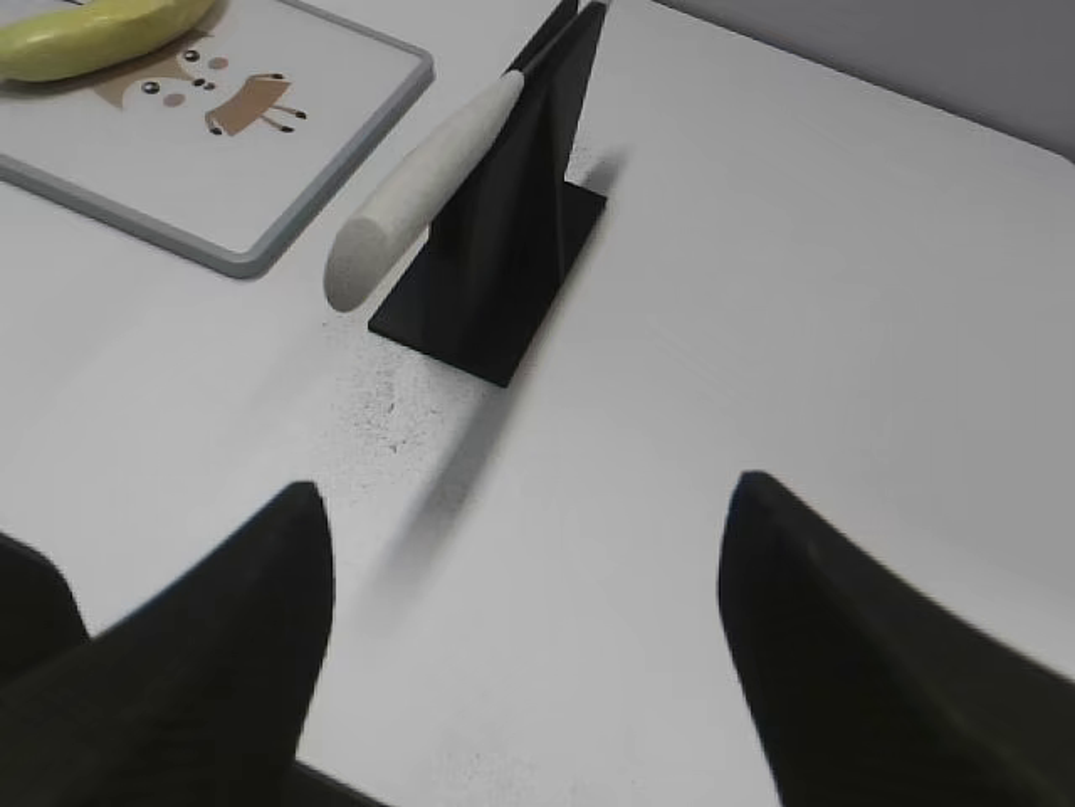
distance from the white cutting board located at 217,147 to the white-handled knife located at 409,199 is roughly 0.248m
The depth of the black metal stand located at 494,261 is 0.398m.
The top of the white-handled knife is 0.147m above the tabletop.
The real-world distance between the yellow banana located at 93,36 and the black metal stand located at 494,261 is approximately 0.266m.
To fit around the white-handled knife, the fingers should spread 0.020m.
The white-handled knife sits 0.265m from the camera.
